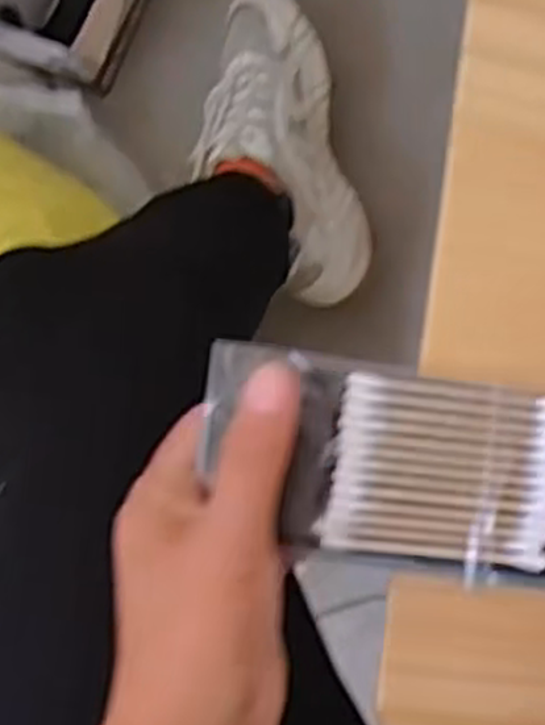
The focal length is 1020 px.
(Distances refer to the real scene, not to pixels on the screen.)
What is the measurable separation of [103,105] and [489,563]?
2.278 feet

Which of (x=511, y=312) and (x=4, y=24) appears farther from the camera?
(x=4, y=24)

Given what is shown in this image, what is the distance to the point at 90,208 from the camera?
74.1 cm

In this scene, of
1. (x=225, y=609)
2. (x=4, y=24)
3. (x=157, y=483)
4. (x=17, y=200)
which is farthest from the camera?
(x=4, y=24)

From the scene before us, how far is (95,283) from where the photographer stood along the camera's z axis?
559 millimetres

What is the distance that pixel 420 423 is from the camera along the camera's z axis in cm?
32.4

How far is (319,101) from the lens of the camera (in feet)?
2.676

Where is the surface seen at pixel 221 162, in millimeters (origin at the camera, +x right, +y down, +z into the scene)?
(-38, -152, 774)

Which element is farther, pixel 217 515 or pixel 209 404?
pixel 209 404

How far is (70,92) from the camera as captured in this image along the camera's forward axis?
0.858 meters

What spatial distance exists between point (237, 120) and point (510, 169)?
480mm

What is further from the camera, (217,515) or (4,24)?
(4,24)

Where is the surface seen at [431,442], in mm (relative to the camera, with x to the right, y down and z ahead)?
(50, 25, 323)

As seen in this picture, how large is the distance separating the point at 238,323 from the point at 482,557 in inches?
14.69

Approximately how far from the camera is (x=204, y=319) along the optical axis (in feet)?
2.096

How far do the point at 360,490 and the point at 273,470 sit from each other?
3.4 centimetres

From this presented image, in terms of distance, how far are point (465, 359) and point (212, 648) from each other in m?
0.119

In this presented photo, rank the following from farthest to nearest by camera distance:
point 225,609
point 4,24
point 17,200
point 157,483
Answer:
point 4,24
point 17,200
point 157,483
point 225,609

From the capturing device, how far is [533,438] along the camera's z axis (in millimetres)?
321

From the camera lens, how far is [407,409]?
0.324 m

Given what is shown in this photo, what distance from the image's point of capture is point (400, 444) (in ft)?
1.059

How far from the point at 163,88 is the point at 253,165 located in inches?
8.17

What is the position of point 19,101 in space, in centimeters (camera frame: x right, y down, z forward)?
(-21.5, -22.1, 87.0)
